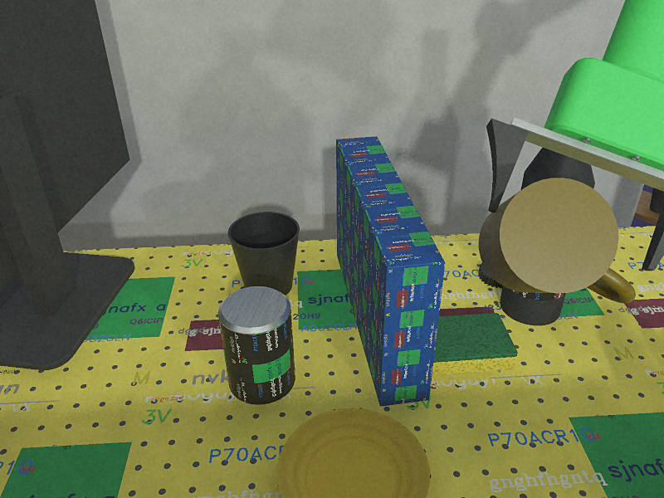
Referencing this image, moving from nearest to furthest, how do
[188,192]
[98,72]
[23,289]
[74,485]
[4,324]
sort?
[74,485] → [4,324] → [23,289] → [98,72] → [188,192]

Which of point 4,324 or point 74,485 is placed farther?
point 4,324

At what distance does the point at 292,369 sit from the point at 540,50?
771 mm

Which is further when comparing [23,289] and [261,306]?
[23,289]

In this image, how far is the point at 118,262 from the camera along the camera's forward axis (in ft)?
2.78

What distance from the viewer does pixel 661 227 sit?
410mm

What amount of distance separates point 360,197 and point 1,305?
1.616 ft

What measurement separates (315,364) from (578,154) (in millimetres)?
388

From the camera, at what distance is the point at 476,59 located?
1.07 m

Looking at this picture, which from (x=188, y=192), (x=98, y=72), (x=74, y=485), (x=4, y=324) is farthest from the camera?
(x=188, y=192)

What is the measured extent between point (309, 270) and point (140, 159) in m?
0.49

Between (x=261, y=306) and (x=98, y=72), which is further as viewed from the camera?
(x=98, y=72)

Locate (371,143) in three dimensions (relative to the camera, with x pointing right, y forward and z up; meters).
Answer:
(0.050, 0.757, 0.134)

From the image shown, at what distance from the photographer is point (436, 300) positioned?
565 mm

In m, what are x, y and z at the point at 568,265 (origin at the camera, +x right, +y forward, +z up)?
(0.149, 0.376, -0.010)

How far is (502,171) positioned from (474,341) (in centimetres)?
31.4

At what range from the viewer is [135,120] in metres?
1.10

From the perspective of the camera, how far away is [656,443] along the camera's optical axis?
0.59 meters

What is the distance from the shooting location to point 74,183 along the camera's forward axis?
822 millimetres

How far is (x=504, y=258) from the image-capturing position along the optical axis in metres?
0.38

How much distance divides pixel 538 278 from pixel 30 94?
631 mm

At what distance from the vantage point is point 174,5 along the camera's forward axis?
39.09 inches

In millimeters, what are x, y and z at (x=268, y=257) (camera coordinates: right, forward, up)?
(-78, 736, -11)
